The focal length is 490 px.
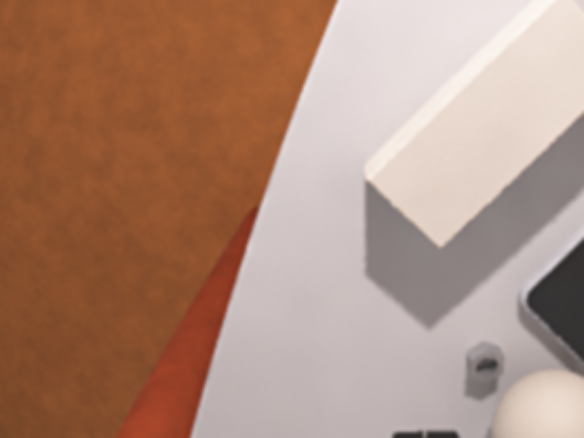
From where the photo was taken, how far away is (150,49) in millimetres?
1099

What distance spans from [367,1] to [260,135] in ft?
3.11

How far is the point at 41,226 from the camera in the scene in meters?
1.29

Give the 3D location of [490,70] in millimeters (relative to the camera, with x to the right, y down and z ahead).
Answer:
(75, -59, 174)

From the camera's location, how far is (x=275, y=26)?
41.41 inches

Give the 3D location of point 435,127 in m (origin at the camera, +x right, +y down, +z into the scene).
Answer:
(0.055, -0.036, 0.184)

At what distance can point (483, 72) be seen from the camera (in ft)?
0.57

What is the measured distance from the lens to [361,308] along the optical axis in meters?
0.25

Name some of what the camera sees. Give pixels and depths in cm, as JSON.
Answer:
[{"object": "nut", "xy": [485, 369], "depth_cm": 24.7}, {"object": "block", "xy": [494, 116], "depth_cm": 17.9}, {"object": "ball", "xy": [551, 428], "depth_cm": 19.5}]

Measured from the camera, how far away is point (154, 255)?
1.27 m

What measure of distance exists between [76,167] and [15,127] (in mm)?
226

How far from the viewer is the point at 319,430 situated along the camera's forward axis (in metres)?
0.28

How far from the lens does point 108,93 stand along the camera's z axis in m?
1.14
